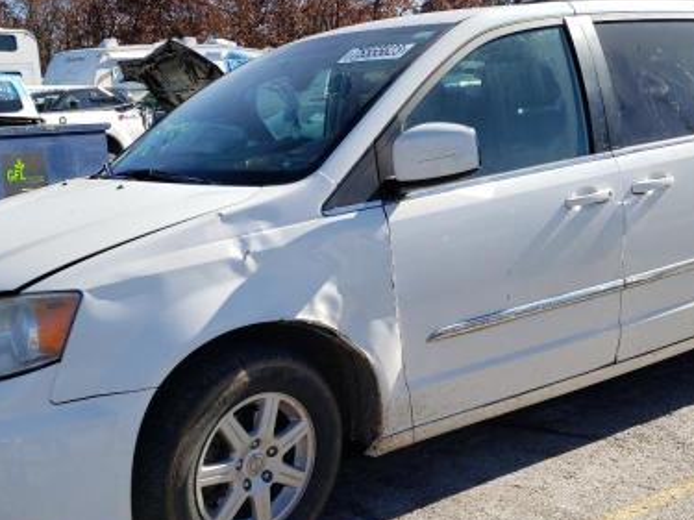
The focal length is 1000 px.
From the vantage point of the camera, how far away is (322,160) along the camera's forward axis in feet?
11.2

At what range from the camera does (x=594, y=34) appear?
4.15 m

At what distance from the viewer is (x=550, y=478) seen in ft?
12.8

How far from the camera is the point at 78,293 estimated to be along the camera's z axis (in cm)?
290

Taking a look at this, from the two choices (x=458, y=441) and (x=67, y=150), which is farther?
(x=67, y=150)

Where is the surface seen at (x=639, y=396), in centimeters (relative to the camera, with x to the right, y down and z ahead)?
(143, 67, 481)

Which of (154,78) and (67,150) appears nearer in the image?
(67,150)

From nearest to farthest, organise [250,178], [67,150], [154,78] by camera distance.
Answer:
[250,178] → [67,150] → [154,78]

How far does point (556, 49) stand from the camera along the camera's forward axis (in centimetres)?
404

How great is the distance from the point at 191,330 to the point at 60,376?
0.39m

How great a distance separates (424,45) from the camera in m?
3.72

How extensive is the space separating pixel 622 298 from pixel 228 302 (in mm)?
1790

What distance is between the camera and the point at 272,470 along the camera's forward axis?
3.25 metres

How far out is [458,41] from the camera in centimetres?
373

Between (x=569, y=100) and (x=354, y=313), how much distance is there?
54.5 inches

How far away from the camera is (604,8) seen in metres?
4.29

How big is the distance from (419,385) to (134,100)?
1373 centimetres

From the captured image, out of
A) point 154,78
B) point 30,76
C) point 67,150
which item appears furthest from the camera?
point 30,76

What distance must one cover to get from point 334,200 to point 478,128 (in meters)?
0.72

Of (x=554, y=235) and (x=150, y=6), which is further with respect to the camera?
(x=150, y=6)

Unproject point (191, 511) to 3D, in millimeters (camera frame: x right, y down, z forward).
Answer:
(-473, 767, 3038)

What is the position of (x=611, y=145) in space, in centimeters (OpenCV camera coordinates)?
(108, -47, 406)

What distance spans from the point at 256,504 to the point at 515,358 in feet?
3.77
